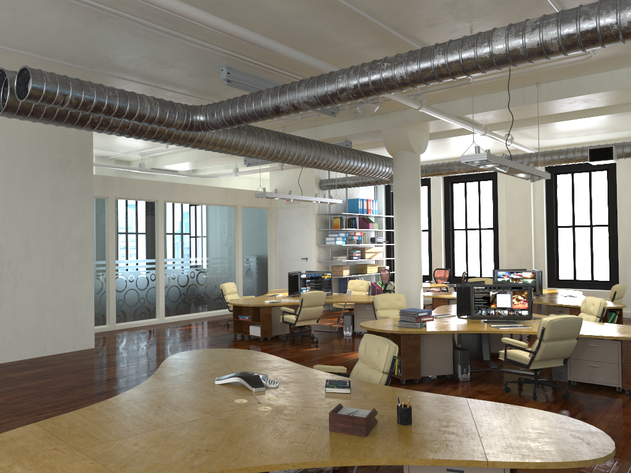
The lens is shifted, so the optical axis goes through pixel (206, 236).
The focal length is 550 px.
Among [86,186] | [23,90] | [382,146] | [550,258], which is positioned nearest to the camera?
[23,90]

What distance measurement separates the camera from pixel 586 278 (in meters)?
20.2

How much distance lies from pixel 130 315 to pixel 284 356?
4775 mm

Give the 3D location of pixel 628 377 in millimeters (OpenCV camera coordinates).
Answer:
(5155, 1725, 6667)

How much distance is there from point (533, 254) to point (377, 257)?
411 cm

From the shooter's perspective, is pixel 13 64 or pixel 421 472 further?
pixel 13 64

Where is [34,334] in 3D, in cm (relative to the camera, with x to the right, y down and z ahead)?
(-295, 169, 940)

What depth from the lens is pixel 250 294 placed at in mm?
15954

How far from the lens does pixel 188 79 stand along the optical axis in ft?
27.4

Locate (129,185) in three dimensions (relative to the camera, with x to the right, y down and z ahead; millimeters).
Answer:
(-1797, -1207, 12818)

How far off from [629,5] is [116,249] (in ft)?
33.7

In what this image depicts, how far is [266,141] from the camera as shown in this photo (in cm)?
880

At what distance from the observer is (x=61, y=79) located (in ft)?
18.6

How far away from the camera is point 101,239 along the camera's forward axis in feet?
40.5

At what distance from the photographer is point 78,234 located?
1005 centimetres

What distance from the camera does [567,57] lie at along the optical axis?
24.7ft

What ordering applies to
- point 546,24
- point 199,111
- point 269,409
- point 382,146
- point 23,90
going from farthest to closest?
point 382,146
point 199,111
point 23,90
point 546,24
point 269,409

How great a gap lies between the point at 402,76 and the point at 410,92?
14.6 feet

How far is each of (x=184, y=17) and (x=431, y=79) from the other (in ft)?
7.66

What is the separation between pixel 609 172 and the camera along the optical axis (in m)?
13.9

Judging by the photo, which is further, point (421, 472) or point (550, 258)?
point (550, 258)

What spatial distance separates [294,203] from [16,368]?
9836 millimetres

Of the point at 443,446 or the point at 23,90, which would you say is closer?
the point at 443,446
